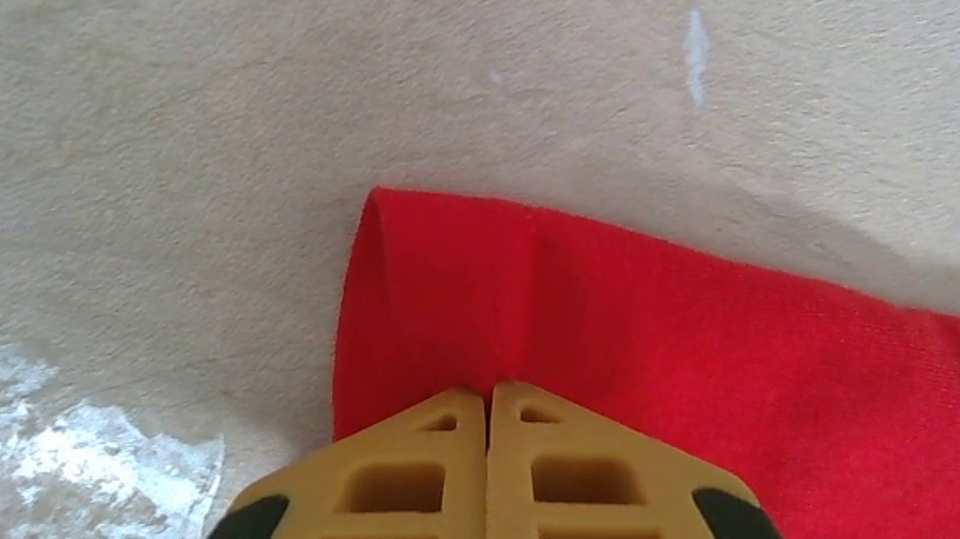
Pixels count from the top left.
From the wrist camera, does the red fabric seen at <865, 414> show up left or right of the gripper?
right

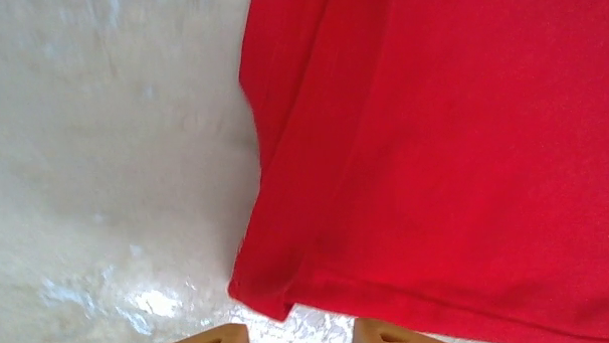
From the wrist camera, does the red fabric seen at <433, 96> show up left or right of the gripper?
right

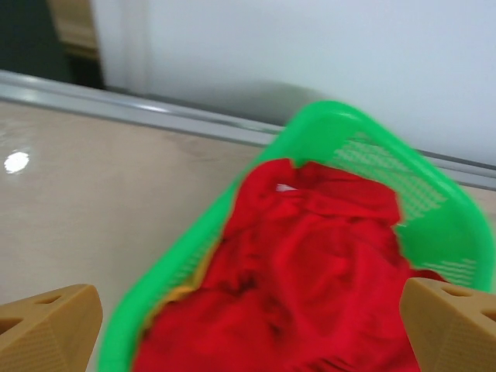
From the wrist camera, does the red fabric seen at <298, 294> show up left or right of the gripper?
right

